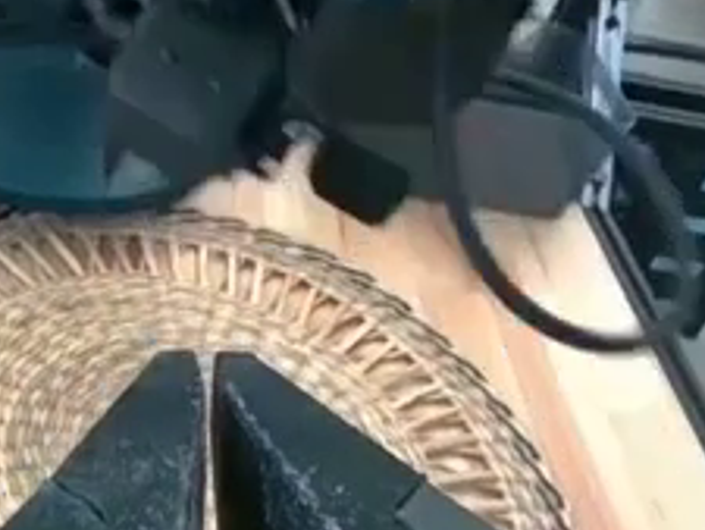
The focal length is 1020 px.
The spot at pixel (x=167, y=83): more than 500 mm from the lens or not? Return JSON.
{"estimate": false}

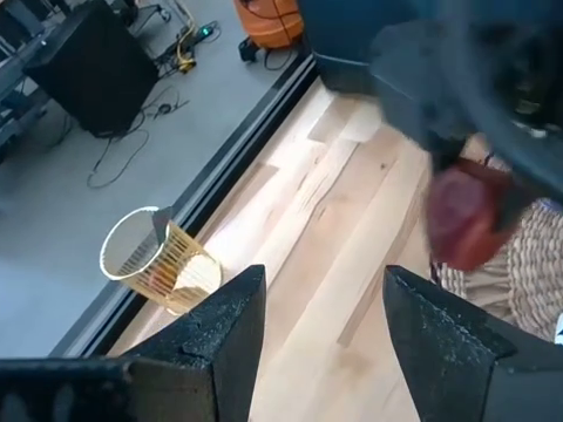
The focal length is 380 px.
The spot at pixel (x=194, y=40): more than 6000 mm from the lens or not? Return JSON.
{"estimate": false}

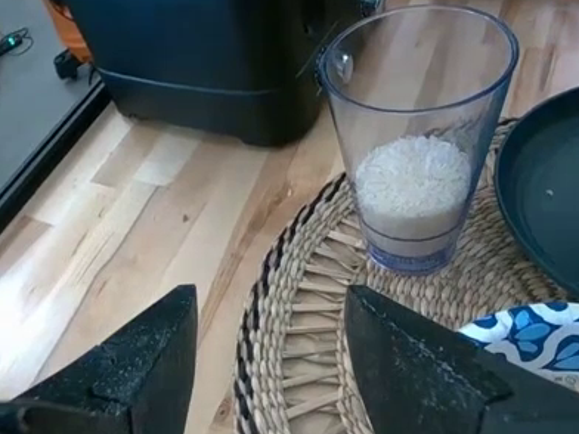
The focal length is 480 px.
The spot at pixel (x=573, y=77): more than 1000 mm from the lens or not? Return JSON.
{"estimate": false}

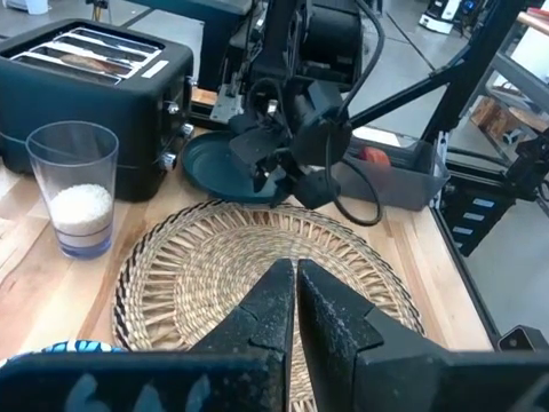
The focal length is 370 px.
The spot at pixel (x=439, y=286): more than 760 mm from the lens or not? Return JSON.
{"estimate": false}

